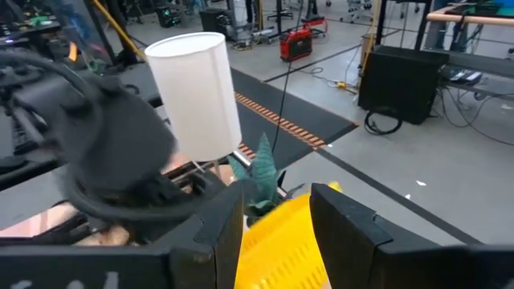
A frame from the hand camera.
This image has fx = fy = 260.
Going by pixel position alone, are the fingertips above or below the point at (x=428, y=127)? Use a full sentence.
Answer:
In the image, the fingertips are below the point at (x=428, y=127).
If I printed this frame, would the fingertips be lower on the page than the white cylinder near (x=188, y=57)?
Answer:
Yes.
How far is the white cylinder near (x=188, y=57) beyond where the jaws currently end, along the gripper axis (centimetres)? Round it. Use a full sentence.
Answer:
The approach depth from the fingertips to the white cylinder near (x=188, y=57) is about 39 centimetres.
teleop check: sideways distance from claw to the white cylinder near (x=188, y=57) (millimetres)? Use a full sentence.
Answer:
The lateral offset of the white cylinder near (x=188, y=57) from the gripper fingertips is 130 millimetres left.
